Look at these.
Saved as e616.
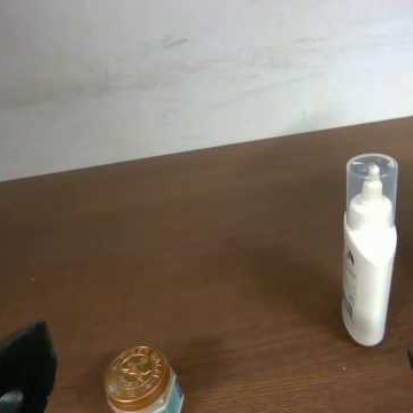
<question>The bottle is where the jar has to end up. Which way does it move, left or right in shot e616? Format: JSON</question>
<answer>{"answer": "right"}</answer>
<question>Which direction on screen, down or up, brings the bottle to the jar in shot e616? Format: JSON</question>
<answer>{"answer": "down"}</answer>
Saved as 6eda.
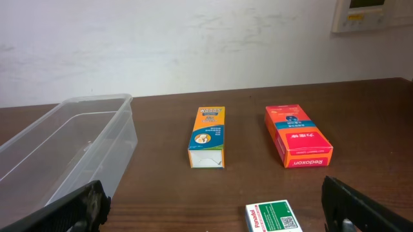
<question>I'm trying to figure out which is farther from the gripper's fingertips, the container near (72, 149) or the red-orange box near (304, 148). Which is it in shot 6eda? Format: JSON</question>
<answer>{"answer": "container"}</answer>
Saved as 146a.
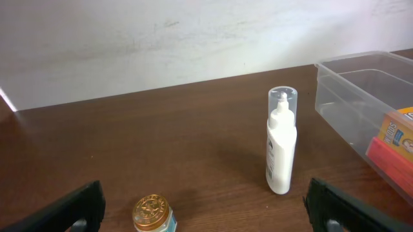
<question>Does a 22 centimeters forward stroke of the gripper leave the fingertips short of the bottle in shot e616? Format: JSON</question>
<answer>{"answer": false}</answer>
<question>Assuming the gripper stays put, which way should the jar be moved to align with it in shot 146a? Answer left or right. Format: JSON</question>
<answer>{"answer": "right"}</answer>
